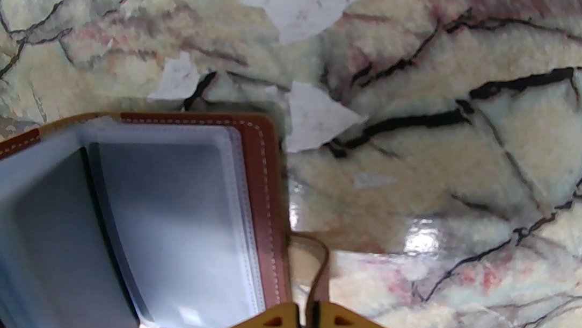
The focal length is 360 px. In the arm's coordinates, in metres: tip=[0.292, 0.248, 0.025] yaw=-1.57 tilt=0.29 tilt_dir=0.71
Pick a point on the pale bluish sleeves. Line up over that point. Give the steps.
Pale bluish sleeves: pixel (172, 209)
Where the gripper would land: (330, 244)
Offset right in the image ≈ -0.052 m
Offset up in the image ≈ 0.010 m
Image right, in the arm's axes = (cos(yaw), sin(yaw)) = (cos(-1.57), sin(-1.57)) = (0.001, -1.000)
Image up, in the arm's axes = (-sin(yaw), cos(yaw)) = (1.000, 0.001)
Move = offset right × image right + offset up × image up = -0.052 × (0.001, -1.000) + 0.010 × (1.000, 0.001) = (0.010, 0.052) m
Target = tip + move = (0.292, 0.248) + (0.010, 0.052) = (0.302, 0.300) m
Length of the move = √(0.010² + 0.052²) = 0.053 m
Lined up before moving (within 0.02 m)? 0.053 ≥ 0.02, so no
